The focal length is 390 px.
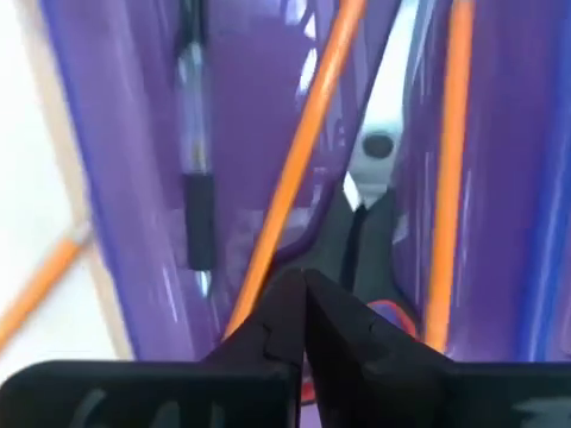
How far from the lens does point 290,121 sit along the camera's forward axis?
139 mm

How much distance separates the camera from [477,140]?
5.65 inches

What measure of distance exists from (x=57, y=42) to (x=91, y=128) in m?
0.030

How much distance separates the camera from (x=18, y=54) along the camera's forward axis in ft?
0.420

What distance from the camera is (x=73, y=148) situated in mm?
140

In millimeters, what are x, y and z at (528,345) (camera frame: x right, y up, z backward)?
(104, -56, -170)

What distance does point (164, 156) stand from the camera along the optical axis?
0.460 ft

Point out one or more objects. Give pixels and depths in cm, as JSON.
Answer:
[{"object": "orange pencil", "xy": [293, 178], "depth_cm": 14.2}]

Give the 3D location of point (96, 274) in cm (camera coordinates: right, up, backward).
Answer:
(-7.8, -2.5, -15.6)

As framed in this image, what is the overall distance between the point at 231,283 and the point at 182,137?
60 mm

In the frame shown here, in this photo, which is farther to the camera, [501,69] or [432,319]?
[432,319]

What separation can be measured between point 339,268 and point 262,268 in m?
0.030

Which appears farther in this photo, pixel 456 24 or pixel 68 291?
pixel 68 291

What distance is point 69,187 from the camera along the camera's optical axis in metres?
0.144

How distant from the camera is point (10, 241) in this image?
0.148 metres

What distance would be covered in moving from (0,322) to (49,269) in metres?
0.036

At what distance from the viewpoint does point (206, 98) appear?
134 mm
